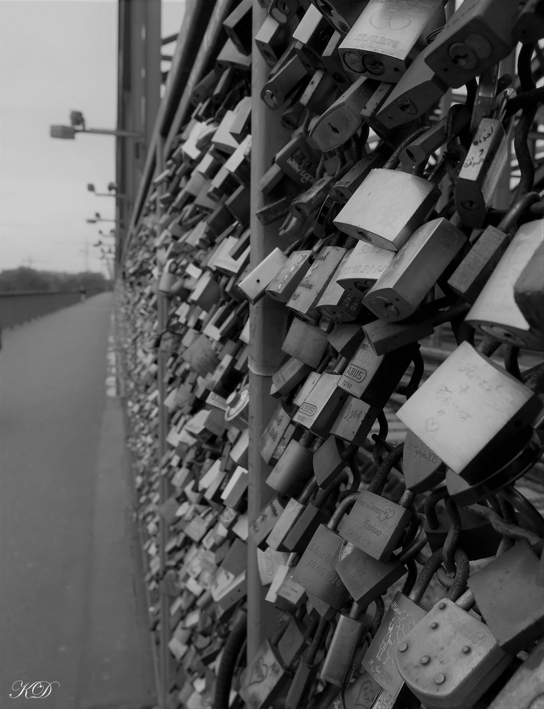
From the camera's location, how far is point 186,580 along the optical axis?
1.62 meters

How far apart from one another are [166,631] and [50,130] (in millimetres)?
6948

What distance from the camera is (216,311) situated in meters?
1.26

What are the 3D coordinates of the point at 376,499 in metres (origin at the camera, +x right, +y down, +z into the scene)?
(0.09, 0.13, 0.54)

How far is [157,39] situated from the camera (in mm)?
5711

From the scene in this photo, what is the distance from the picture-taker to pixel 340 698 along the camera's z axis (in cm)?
64

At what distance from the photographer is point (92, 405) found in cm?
713

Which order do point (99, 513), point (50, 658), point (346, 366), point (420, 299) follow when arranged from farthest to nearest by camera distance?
point (99, 513) > point (50, 658) > point (346, 366) > point (420, 299)

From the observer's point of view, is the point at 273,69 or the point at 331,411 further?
the point at 273,69

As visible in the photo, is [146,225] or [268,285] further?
[146,225]

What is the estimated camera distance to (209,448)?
1.33 meters

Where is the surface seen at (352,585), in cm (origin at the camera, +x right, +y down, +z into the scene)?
(7, 21, 54)

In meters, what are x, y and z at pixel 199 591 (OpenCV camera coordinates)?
(-0.18, 0.58, 1.46)

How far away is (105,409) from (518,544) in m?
6.83

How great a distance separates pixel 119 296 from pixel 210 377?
14.7 meters

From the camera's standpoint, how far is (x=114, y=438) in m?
5.57

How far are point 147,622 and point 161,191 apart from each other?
5.86 ft

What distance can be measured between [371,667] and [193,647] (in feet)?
4.16

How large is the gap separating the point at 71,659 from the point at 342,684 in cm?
202

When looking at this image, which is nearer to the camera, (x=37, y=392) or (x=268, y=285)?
(x=268, y=285)

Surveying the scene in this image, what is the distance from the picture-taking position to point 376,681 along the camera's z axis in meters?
0.51

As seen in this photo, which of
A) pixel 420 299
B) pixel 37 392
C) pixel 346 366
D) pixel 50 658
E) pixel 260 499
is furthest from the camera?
pixel 37 392

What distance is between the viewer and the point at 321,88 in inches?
25.6
